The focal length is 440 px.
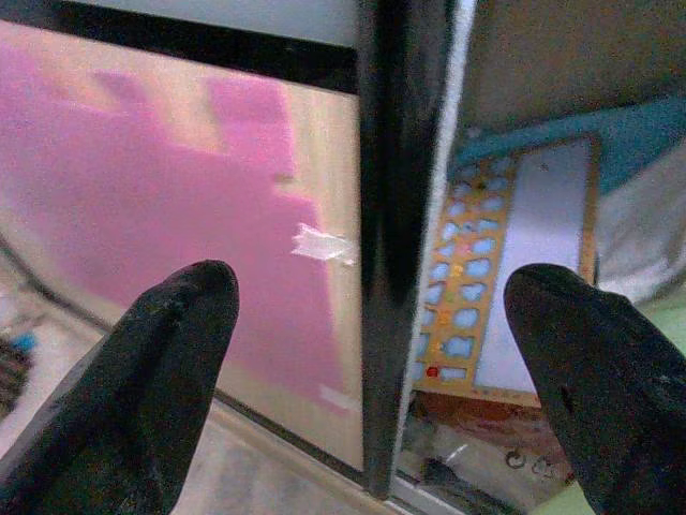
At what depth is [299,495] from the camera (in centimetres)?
72.1

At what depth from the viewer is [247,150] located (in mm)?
250

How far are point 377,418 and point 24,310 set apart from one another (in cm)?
90.2

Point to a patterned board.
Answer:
(504,279)

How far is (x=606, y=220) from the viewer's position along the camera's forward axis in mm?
501

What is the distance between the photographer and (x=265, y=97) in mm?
212

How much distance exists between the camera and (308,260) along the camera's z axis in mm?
293

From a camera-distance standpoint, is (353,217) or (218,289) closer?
(218,289)

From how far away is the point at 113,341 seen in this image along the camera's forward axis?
0.211ft

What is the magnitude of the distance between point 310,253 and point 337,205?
59mm

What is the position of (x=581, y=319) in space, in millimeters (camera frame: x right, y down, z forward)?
(39, 10, 71)

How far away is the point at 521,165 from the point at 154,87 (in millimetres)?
504

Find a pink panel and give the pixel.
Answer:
(140, 182)

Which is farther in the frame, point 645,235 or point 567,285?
point 645,235

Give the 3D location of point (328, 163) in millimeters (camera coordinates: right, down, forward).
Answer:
(-9, -47, 220)

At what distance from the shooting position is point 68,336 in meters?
0.918

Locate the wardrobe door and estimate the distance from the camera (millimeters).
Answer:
[399,215], 220 millimeters

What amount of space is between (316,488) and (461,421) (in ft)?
1.151

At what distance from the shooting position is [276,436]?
702mm

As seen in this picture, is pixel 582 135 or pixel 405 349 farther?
pixel 582 135
